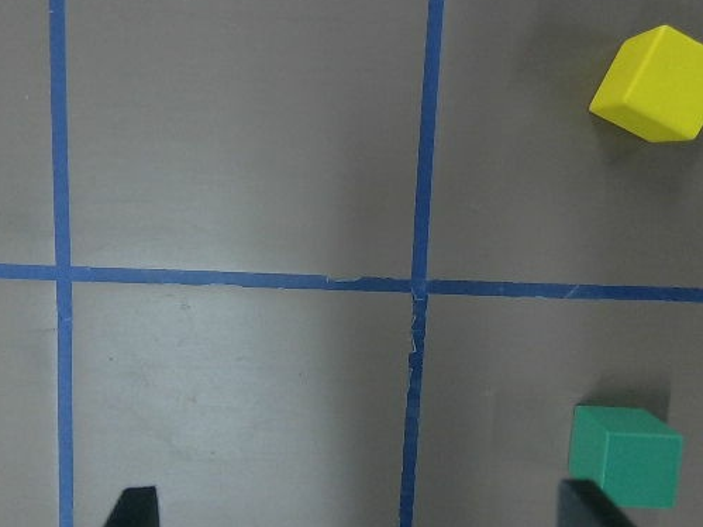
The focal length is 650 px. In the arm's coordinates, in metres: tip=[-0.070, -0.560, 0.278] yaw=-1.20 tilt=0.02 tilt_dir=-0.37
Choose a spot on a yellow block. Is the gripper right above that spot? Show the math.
Yellow block: pixel (662, 83)
Spot straight below the gripper: (318, 306)
Gap right in the image ~ 0.201 m
Gap up in the image ~ 0.134 m
Image right, in the arm's axes = (cos(yaw), sin(yaw)) = (cos(-1.20), sin(-1.20)) = (0.362, -0.932)
Image up, in the arm's axes = (-sin(yaw), cos(yaw)) = (0.932, 0.362)
Move = gap right * image right + gap up * image up = 0.201 * (0.362, -0.932) + 0.134 * (0.932, 0.362) = (0.198, -0.139) m
Goal = tip + move = (-0.070, -0.560) + (0.198, -0.139) = (0.128, -0.699) m
Distance to move = sqrt(0.198**2 + (-0.139)**2) = 0.242 m
Lined up (within 0.02 m)? 0.242 >= 0.02, so no
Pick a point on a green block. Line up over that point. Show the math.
Green block: pixel (626, 450)
Spot straight below the gripper: (318, 306)
Gap right in the image ~ 0.190 m
Gap up in the image ~ -0.089 m
Image right, in the arm's axes = (cos(yaw), sin(yaw)) = (cos(-1.20), sin(-1.20)) = (0.362, -0.932)
Image up, in the arm's axes = (-sin(yaw), cos(yaw)) = (0.932, 0.362)
Move = gap right * image right + gap up * image up = 0.190 * (0.362, -0.932) + (-0.089) * (0.932, 0.362) = (-0.014, -0.209) m
Goal = tip + move = (-0.070, -0.560) + (-0.014, -0.209) = (-0.084, -0.769) m
Distance to move = sqrt((-0.014)**2 + (-0.209)**2) = 0.209 m
Lined up already (within 0.02 m)? 0.209 >= 0.02, so no
